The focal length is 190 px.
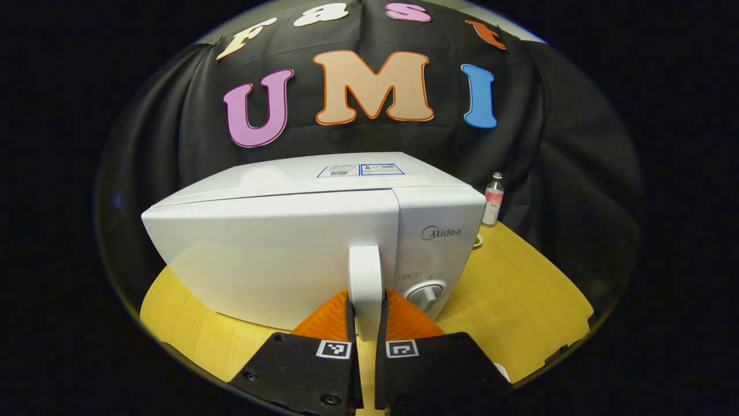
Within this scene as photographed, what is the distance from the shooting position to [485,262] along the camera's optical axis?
351mm

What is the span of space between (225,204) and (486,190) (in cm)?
58.9

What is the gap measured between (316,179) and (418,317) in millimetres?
153

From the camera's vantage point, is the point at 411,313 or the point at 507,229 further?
the point at 507,229

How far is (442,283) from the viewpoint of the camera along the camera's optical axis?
0.154 meters

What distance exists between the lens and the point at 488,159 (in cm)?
53.0

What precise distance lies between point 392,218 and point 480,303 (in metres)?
0.291

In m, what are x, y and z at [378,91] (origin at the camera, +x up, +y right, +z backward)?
(0.382, 0.027, -0.416)

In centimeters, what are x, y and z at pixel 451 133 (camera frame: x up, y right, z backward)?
(27.6, 25.9, -49.1)

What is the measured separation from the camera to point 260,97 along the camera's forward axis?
410 millimetres

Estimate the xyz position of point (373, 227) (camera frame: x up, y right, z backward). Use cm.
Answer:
(-1.3, 0.3, -12.2)

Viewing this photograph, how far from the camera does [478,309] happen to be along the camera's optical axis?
0.771 feet

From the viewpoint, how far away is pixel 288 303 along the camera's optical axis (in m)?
0.162

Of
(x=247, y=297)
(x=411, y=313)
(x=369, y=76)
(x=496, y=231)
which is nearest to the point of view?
(x=411, y=313)

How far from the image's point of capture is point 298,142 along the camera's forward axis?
0.486 metres

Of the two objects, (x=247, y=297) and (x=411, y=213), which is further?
(x=247, y=297)

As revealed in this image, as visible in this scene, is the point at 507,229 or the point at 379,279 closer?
the point at 379,279

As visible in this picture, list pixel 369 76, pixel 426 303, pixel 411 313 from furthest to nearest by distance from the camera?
pixel 369 76 → pixel 426 303 → pixel 411 313

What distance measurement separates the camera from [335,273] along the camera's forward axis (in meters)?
0.140

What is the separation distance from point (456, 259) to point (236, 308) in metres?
0.302

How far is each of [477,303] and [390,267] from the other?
251 millimetres

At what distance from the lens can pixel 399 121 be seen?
0.468m

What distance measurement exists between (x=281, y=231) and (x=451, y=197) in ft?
0.401
